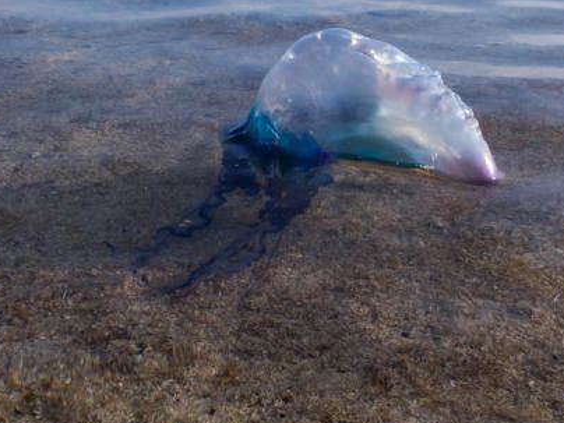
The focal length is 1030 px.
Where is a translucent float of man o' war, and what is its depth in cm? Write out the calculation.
Position in the image: (366, 108)
Edges: (263, 83), (483, 138)
Size in pixels = sqrt((483 - 263)^2 + (138 - 83)^2) = 227 px
Actual size: about 15.5 cm
Depth = focal length * actual size / size in pixels = 1030 * 15.5 / 227 = 70.3 cm
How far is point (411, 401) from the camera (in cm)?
47.1
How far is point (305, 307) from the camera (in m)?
0.54
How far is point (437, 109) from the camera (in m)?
0.69
